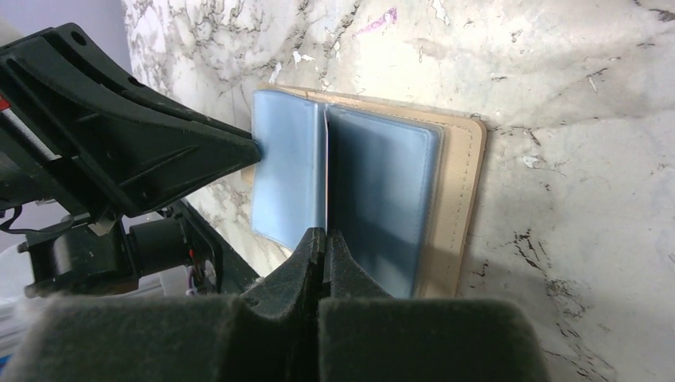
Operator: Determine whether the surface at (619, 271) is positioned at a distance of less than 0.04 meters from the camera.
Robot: no
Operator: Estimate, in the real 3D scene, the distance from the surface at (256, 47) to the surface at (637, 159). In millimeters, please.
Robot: distance from the surface at (256, 47) to the surface at (637, 159) is roughly 205 millimeters
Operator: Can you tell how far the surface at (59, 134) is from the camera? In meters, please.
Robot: Along the camera's viewing axis, the surface at (59, 134) is 0.169 meters out.
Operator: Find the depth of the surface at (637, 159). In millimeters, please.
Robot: Relative to the camera, the surface at (637, 159) sits at a depth of 85 millimeters.
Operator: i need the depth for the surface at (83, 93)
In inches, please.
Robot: The surface at (83, 93) sits 6.6 inches from the camera.
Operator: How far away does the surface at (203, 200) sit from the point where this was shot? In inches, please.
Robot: The z-distance from the camera to the surface at (203, 200) is 14.9 inches.
